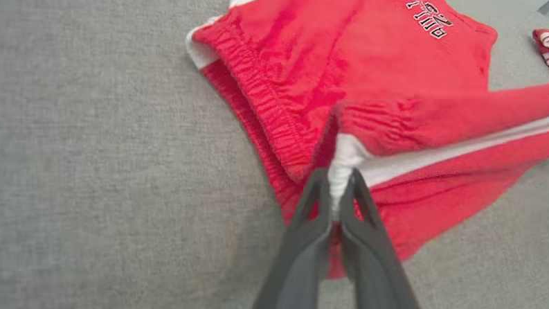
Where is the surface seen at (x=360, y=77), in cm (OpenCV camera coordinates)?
(4.8, -4.3, 18.5)

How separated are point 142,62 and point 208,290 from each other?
115 mm

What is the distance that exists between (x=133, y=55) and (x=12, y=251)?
0.100m

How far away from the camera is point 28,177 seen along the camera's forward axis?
0.465 ft

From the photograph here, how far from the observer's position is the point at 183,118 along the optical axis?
0.567ft

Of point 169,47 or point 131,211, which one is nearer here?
point 131,211

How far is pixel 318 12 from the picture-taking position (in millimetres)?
203

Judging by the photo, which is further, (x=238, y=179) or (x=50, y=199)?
(x=238, y=179)

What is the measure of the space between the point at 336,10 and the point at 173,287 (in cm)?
17.5

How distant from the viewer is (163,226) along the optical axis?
0.149 m

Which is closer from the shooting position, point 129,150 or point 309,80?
point 129,150

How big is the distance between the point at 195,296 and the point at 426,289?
0.406 ft

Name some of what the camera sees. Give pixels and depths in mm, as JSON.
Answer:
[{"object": "garment", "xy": [353, 46], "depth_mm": 196}]

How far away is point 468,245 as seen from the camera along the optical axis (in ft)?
0.658

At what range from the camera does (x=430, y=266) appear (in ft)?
0.607

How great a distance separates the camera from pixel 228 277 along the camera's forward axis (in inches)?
5.89

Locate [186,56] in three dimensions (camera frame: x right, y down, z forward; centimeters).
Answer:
(-4.6, -5.2, 18.9)

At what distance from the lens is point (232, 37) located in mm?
187
